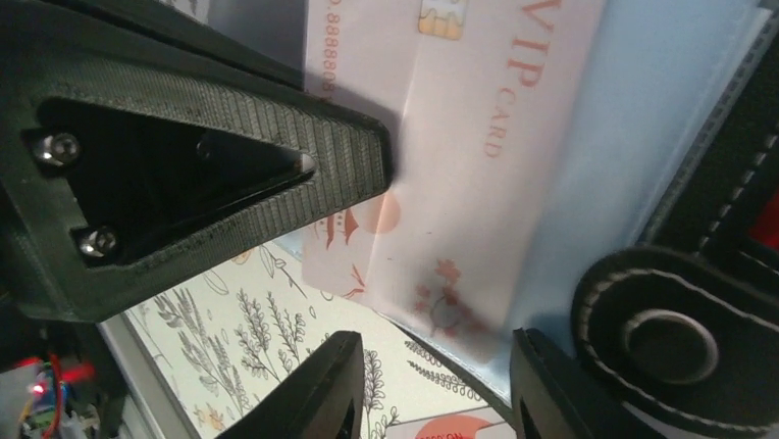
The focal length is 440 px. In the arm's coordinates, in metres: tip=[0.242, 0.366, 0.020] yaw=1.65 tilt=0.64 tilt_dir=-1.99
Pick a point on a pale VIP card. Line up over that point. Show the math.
Pale VIP card: pixel (478, 103)
Spot straight below the gripper: (464, 337)
Gap right in the picture ≈ 0.007 m
Gap up in the picture ≈ 0.053 m
Picture right, in the arm's axes = (cos(yaw), sin(yaw)) = (cos(1.65), sin(1.65)) = (-0.079, 0.997)
Picture up, in the arm's axes = (-sin(yaw), cos(yaw)) = (-0.997, -0.079)
Move = gap right · picture right + gap up · picture up = 0.007 · (-0.079, 0.997) + 0.053 · (-0.997, -0.079) = (-0.053, 0.003) m
Goal = tip + move = (0.242, 0.366) + (-0.053, 0.003) = (0.189, 0.369) m
Length of the move = √((-0.053)² + 0.003²) = 0.053 m
Lined up already (within 0.02 m)? 0.053 ≥ 0.02, so no
